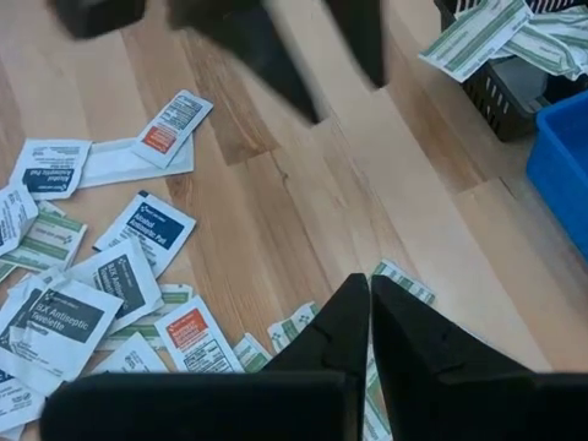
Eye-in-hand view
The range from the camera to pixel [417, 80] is 30 centimeters.
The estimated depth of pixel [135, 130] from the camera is 31 centimeters.
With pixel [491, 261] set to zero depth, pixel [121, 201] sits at 5 centimeters.
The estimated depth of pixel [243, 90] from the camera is 31 centimeters.
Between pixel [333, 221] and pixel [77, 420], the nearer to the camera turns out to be pixel [77, 420].
